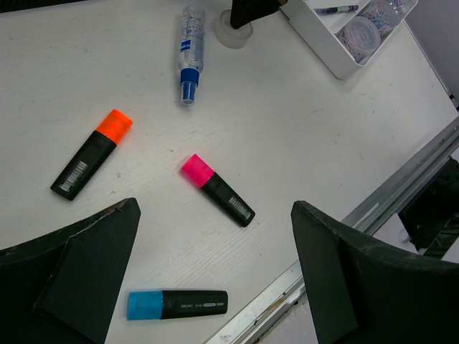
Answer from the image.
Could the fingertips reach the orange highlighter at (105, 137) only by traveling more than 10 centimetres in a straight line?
yes
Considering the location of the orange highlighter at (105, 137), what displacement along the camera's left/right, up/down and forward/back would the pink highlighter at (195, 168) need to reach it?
9.0 centimetres left, 3.1 centimetres up and 3.0 centimetres back
